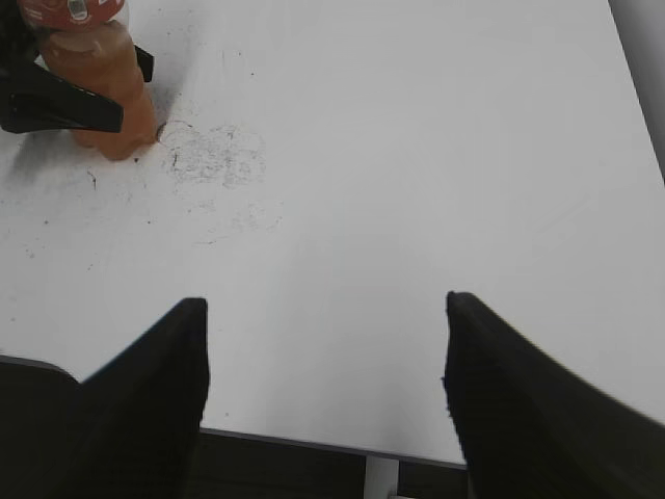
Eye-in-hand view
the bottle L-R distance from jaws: Left 13.6 centimetres.
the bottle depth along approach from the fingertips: 21.9 centimetres.
